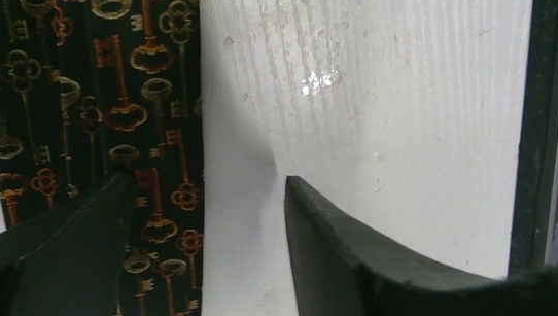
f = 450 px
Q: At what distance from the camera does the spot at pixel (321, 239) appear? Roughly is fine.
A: 9 cm
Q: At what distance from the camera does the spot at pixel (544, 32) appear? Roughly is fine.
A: 17 cm
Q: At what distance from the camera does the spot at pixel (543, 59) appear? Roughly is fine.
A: 18 cm
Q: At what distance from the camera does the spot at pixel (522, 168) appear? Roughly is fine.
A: 19 cm
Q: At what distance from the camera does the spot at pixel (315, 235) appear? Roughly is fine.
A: 10 cm
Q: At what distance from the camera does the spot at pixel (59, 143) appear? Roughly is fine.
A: 13 cm
